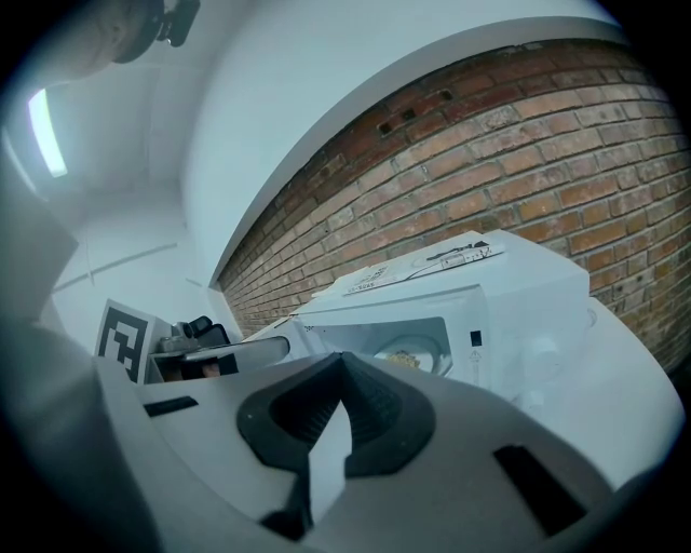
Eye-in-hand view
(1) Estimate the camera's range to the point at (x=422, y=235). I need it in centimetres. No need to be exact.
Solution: It's 42 centimetres away.
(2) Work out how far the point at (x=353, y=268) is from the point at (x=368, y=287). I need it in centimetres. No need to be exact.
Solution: The distance is about 32 centimetres.
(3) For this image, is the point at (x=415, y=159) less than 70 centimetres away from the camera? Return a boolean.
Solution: true
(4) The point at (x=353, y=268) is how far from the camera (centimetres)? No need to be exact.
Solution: I'd estimate 58 centimetres.
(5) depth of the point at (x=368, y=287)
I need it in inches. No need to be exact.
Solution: It's about 10 inches away.
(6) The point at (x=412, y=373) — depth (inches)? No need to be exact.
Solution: It's about 3 inches away.
